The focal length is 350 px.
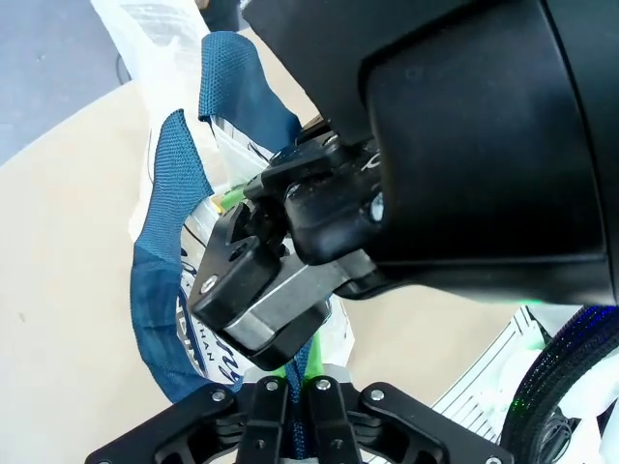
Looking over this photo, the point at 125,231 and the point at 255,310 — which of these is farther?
the point at 125,231

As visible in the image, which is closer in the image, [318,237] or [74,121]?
[318,237]

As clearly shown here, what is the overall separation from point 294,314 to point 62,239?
1.315 feet

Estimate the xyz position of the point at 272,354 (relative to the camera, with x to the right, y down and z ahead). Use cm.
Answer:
(-1.2, 2.8, 9.2)

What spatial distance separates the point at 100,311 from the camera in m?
0.35

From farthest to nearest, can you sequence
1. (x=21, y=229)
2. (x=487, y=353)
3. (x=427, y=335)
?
(x=487, y=353), (x=427, y=335), (x=21, y=229)

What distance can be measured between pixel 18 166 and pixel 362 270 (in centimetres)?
49.8

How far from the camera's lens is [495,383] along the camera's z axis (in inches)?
26.67

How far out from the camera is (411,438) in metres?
0.09

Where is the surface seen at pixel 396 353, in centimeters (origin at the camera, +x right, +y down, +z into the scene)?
(10.8, 13.9, 45.4)

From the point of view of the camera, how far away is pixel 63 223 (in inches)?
13.80

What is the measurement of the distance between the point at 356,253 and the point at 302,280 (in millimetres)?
16

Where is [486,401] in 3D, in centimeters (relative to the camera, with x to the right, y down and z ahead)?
(37.9, 33.5, 66.5)

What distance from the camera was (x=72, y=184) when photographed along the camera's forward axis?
0.36m

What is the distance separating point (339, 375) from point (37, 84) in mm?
2122

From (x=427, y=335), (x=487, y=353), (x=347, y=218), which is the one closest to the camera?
(x=347, y=218)

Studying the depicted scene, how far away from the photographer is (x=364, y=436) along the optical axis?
9.9 centimetres

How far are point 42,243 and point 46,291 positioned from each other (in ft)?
0.20

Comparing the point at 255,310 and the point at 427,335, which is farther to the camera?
the point at 427,335

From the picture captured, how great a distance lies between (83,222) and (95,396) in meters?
0.21

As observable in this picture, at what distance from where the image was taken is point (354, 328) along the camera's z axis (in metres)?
0.44

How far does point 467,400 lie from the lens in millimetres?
647

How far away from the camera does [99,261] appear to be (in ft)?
1.18
